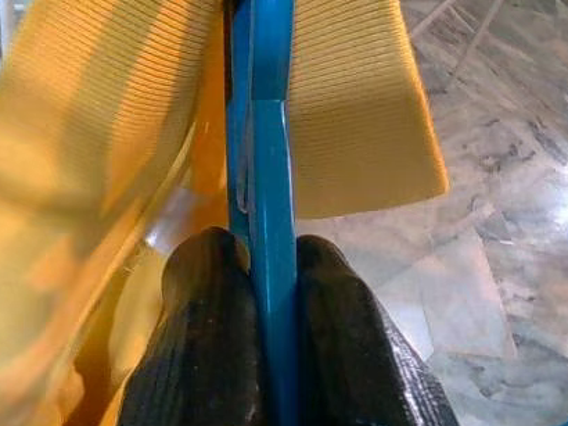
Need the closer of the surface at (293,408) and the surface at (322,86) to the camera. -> the surface at (293,408)
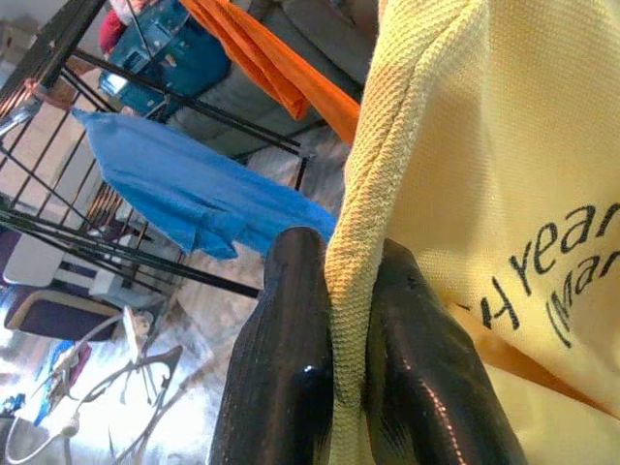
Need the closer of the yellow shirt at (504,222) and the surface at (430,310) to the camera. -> the surface at (430,310)
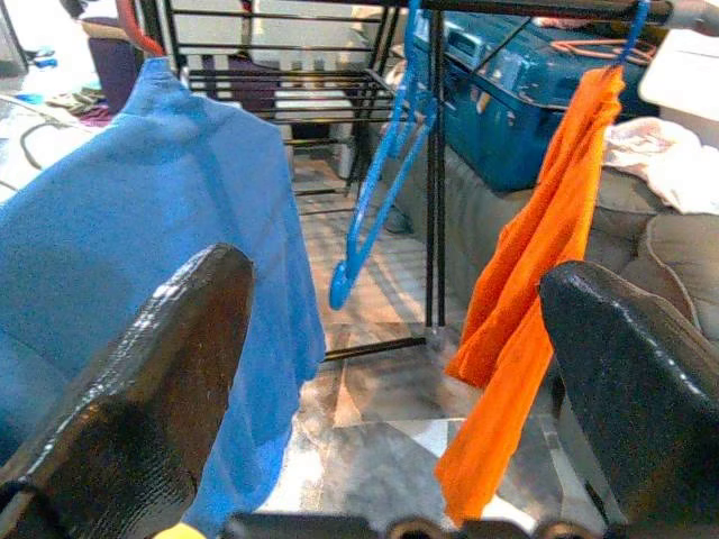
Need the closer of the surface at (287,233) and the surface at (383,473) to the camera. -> the surface at (287,233)
